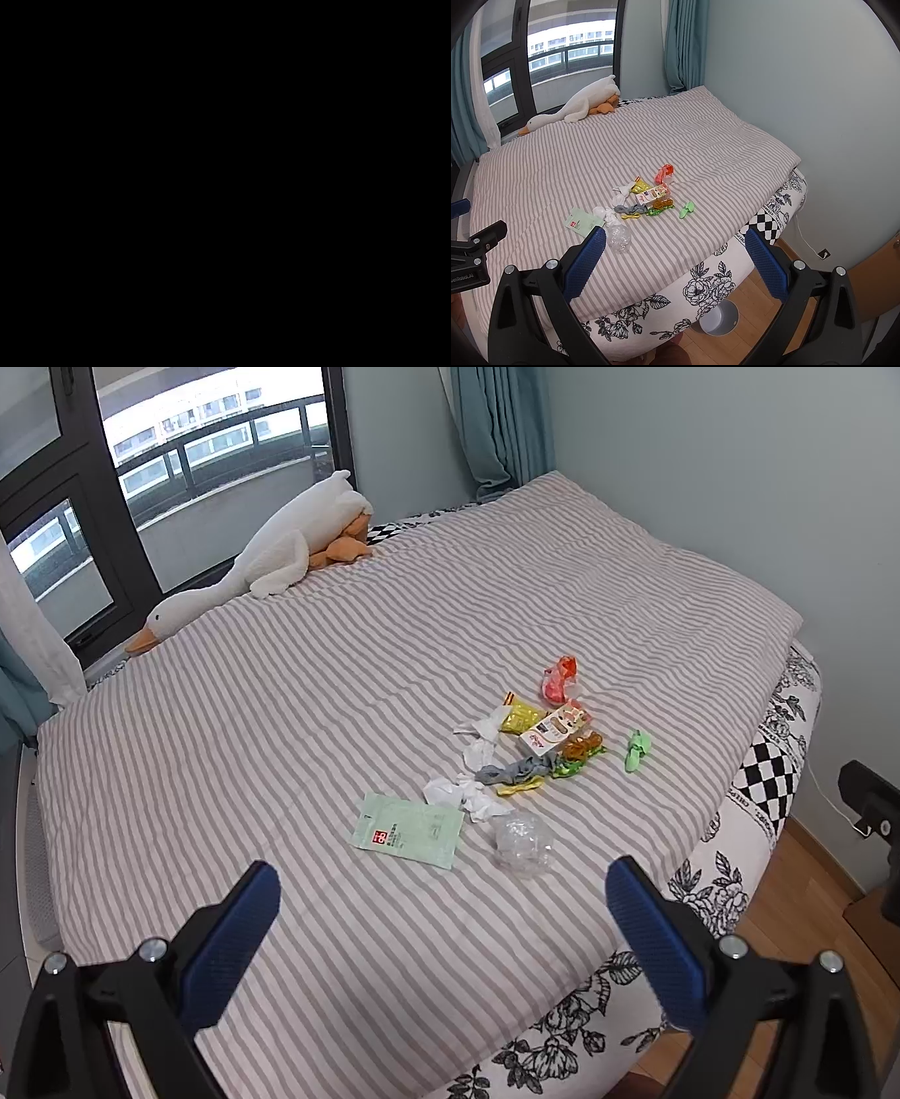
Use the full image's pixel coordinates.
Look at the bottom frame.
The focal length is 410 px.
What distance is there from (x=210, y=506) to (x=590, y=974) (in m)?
1.483

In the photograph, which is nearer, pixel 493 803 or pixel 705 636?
pixel 493 803

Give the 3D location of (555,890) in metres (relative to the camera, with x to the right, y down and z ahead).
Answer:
(0.133, 0.196, 0.469)

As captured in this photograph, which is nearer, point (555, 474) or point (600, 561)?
point (600, 561)

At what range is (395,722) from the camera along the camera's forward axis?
0.686m

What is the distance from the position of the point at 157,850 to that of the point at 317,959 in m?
0.340

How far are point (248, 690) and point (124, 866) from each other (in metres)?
0.418

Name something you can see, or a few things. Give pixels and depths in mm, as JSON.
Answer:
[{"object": "trash", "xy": [525, 745], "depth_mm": 615}, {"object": "striped quilt", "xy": [308, 692], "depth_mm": 739}, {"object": "plush goose", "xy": [268, 560], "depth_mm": 922}]

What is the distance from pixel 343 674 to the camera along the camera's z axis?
0.769 metres

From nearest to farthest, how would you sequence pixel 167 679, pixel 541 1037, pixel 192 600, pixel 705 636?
pixel 541 1037, pixel 167 679, pixel 705 636, pixel 192 600

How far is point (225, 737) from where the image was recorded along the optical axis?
0.665m

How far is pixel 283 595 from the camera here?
3.017 feet

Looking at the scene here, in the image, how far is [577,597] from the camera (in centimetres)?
92.3

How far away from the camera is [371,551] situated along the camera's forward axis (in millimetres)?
1057

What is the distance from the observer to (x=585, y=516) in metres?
1.135

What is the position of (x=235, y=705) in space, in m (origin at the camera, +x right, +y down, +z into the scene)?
(-0.418, -0.058, 0.714)

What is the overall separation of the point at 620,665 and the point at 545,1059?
713 mm

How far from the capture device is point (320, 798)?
0.589m
